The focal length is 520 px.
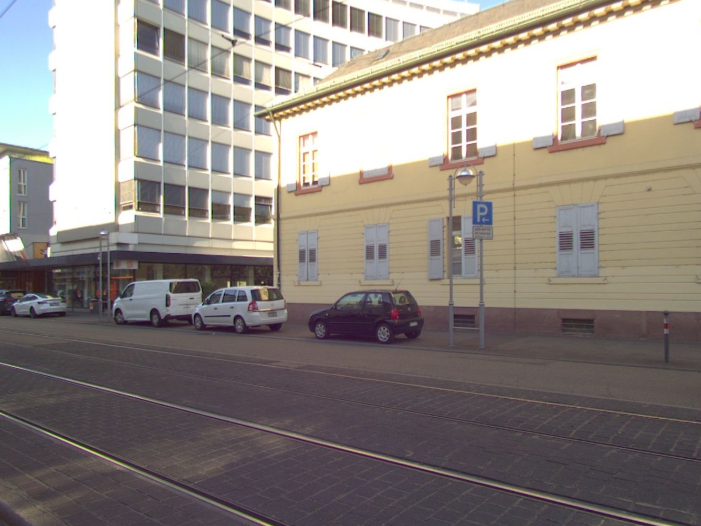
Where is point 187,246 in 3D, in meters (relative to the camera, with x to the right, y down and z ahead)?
(-10.67, -1.06, 33.92)

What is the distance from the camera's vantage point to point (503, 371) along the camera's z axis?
9.93 metres

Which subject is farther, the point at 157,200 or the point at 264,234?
the point at 264,234

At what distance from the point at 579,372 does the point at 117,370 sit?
8.37 meters

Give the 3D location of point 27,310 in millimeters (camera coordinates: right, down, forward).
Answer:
(-19217, 2730, 30241)

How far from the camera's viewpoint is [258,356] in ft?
40.4

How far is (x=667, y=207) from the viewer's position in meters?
13.9

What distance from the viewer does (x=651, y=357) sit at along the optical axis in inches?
448

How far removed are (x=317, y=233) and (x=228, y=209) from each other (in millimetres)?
16973

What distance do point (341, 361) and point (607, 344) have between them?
6.98 m

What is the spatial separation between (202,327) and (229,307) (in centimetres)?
205

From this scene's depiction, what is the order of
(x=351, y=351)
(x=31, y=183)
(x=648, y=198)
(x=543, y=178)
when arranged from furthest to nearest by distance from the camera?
(x=31, y=183)
(x=543, y=178)
(x=648, y=198)
(x=351, y=351)

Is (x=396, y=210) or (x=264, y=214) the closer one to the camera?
(x=396, y=210)

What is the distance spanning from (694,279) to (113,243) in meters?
27.1

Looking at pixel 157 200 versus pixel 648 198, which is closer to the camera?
pixel 648 198

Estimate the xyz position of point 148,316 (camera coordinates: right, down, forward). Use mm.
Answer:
(-8528, 2162, 21649)

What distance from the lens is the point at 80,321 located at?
94.5 ft

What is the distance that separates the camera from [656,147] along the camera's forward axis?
14103mm

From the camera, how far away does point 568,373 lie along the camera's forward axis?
9.68 metres

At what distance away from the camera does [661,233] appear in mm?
13986

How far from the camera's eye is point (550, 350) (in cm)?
1260

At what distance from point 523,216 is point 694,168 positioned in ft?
14.3

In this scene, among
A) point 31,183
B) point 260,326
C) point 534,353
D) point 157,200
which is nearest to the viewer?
point 534,353
